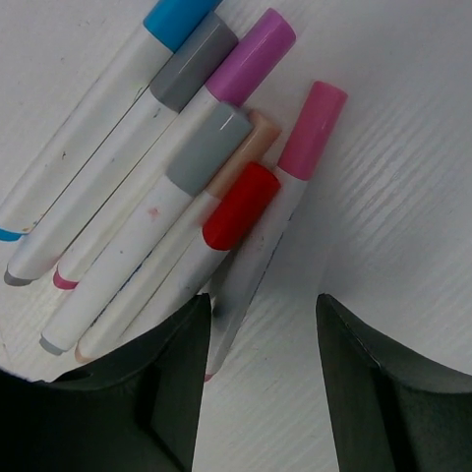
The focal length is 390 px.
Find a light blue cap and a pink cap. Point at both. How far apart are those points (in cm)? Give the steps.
Light blue cap: pixel (172, 20), depth ≈ 11.7 cm
Pink cap: pixel (270, 38), depth ≈ 11.9 cm
Offset in the image plane ≈ 3.1 cm
Depth offset = 11.9 - 11.7 = 0.2 cm
Total distance = sqrt(offset in the image plane^2 + depth offset^2) = sqrt(3.1^2 + 0.2^2) = 3.1 cm
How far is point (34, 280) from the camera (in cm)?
15.7
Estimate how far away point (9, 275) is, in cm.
15.3
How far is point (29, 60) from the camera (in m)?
0.129
